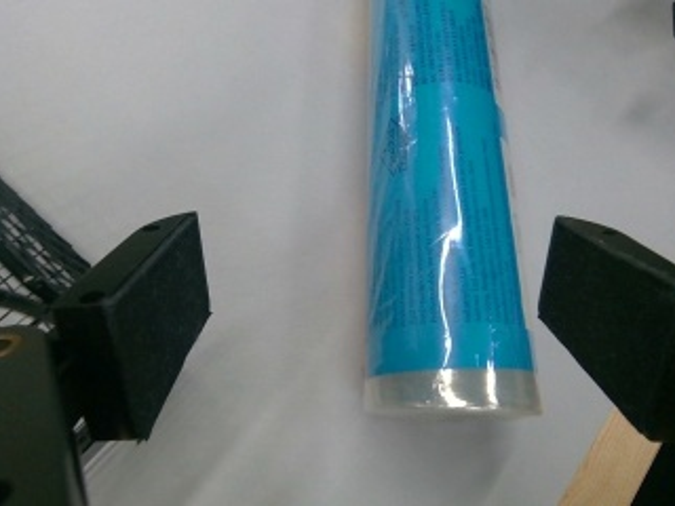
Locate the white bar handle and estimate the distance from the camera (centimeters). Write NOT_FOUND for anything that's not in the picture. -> NOT_FOUND
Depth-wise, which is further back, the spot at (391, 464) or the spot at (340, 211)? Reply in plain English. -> Between the spot at (391, 464) and the spot at (340, 211), the greater distance from the camera belongs to the spot at (340, 211).
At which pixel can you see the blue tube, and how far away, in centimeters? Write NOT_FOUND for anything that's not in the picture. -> (446, 211), 16 cm
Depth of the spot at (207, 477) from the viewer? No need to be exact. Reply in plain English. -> The z-distance from the camera to the spot at (207, 477) is 18 cm.
